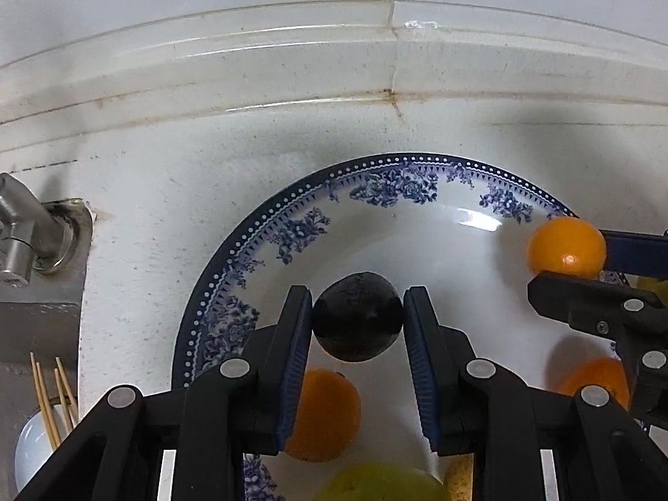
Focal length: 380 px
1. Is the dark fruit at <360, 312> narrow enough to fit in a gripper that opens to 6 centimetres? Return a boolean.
True
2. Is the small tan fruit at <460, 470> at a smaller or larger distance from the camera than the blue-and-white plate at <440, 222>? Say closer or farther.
Closer
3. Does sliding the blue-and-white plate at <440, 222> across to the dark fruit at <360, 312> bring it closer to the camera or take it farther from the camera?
Closer
